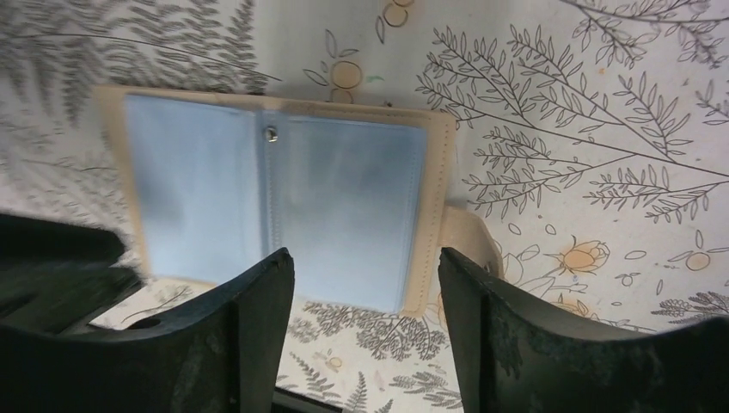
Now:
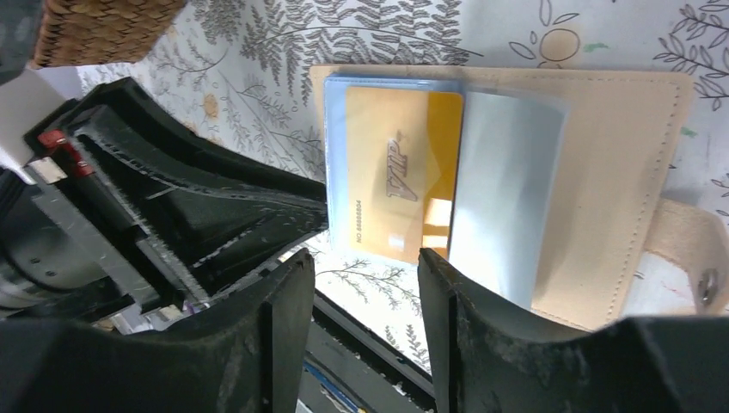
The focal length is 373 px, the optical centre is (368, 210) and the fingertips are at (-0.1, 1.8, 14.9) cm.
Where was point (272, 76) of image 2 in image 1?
[14, 89]
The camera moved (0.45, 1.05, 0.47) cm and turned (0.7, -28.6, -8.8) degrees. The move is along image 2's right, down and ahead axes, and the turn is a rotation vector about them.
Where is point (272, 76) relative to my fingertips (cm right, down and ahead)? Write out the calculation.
Same point in image 1: (14, 89)
Lens distortion: small
With the camera's turn undone = (14, 89) rotated by (-0.7, 28.6, 8.8) degrees = (284, 95)
Disparity in y = 95 - 76 = 19 px
Pixels from centre = 95 - 210 = -115 px
Depth = (focal length × move down - pixels from centre × move ahead) / disparity = (373 × 1.05 - (-115) × 0.47) / 19 = (391.65 - (-54.05)) / 19 = 445.7 / 19 = 23.5 cm
Right of the camera = (x - centre x) × depth / focal length = (272 - 368) × 23.5 / 373 = -6.0 cm
Down from the camera = (y - centre y) × depth / focal length = (76 - 210) × 23.5 / 373 = -8.4 cm
Offset = (right, down, depth) - fingertips = (-6.0, -8.4, 23.5) - (-0.1, 1.8, 14.9) = (-5.9, -10.2, 8.6) cm
Between the fingers? no
